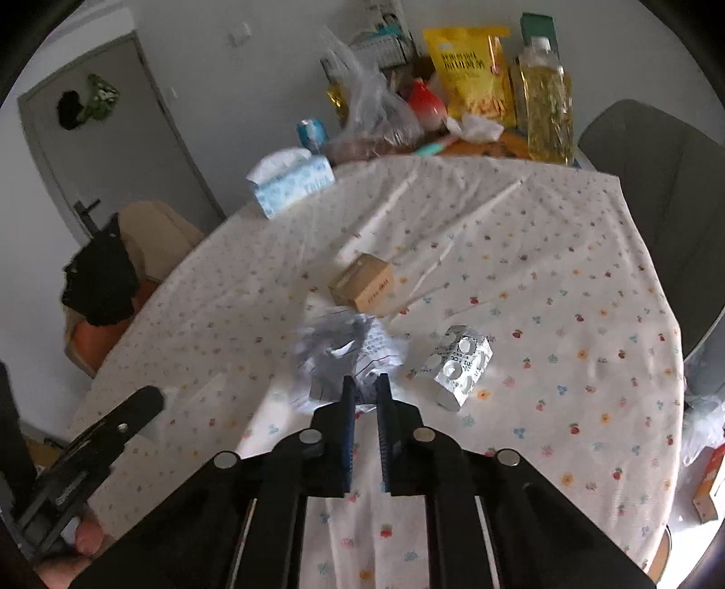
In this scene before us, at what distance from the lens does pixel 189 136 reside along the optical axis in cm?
119.7

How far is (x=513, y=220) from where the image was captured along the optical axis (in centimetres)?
26.4

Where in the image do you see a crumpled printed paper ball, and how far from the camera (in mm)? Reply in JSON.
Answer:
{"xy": [343, 349], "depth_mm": 135}

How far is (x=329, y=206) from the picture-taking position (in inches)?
15.63

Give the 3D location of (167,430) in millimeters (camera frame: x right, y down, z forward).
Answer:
(-188, 116, 202)

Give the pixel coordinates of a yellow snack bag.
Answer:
[472, 77]

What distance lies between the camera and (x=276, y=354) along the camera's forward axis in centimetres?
22.7

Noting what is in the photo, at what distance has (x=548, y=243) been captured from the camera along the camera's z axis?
0.744ft

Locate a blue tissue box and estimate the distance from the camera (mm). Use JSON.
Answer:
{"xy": [290, 181], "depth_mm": 419}

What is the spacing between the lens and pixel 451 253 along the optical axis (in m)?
0.253

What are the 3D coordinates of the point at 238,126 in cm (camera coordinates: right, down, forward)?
(-61.6, -91.4, 105.5)

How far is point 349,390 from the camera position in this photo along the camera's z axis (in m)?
0.108

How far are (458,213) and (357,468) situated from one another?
0.916 ft

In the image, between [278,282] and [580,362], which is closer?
[580,362]

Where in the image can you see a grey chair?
(657, 181)

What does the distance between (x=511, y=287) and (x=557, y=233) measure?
4.16 inches

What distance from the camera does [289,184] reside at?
0.421 metres

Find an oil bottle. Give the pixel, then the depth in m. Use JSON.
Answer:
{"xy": [543, 104], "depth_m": 0.275}

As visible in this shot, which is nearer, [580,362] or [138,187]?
[580,362]

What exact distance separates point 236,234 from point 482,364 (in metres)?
0.446

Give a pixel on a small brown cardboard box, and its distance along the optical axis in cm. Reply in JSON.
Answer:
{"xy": [363, 283], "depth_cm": 21.6}

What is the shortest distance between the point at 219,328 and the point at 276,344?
0.304 feet
